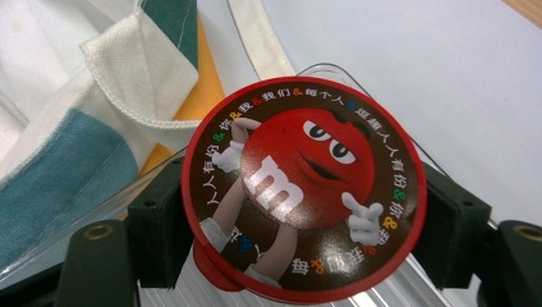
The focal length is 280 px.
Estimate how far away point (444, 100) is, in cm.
19.4
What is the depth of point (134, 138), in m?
0.116
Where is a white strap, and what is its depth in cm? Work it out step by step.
Pixel: (271, 65)
Edges: (244, 45), (272, 32)
Size in pixels = sqrt((272 - 244)^2 + (45 - 32)^2) = 31 px
Actual size: about 2.4 cm
Depth = focal length * actual size / size in pixels = 280 * 2.4 / 31 = 21.7 cm
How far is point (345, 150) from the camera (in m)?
0.079
